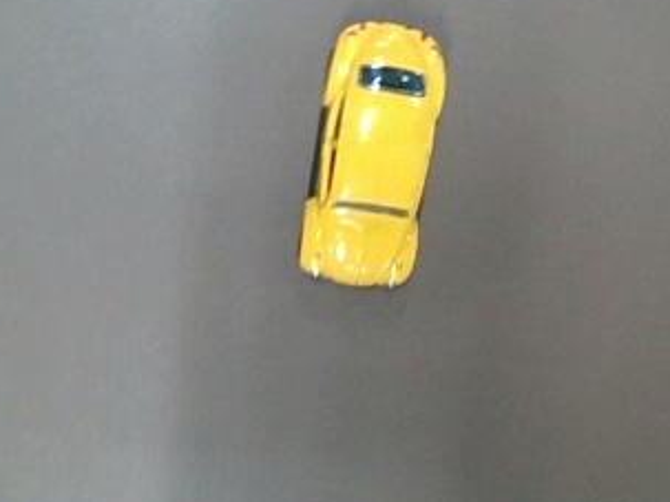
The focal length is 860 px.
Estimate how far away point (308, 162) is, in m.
0.356
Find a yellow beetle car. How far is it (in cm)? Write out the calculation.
Position in the image: (385, 80)
Opposite edges: (350, 283), (397, 24)
Span in the image = sqrt((397 - 350)^2 + (283 - 24)^2) = 263 px
Physical span ≈ 10.5 cm
Distance from the camera = focal length * physical span / span in the image = 860 * 10.5 / 263 = 34.3 cm
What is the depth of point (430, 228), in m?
0.370
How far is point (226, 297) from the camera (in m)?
0.364
